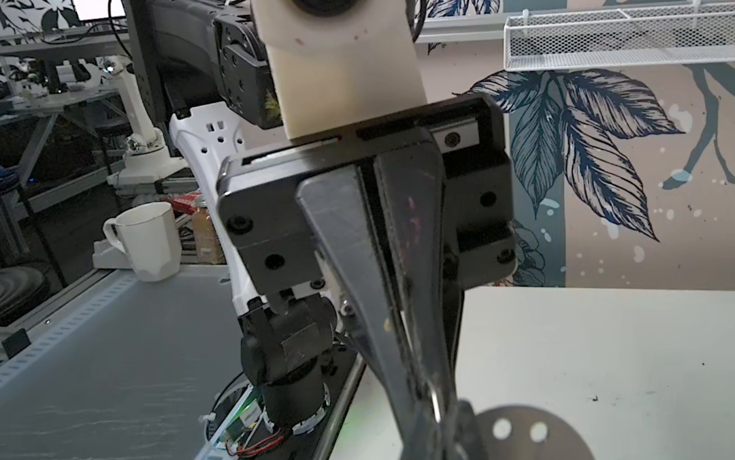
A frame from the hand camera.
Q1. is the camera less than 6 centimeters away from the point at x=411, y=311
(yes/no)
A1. no

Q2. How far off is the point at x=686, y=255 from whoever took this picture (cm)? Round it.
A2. 66 centimeters

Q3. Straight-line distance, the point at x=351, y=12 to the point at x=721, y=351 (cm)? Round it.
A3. 61 centimeters

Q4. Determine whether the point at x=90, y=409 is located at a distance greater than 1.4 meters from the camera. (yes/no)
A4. no

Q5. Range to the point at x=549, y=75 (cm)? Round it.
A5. 62 centimeters

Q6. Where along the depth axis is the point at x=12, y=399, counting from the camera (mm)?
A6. 684 millimeters

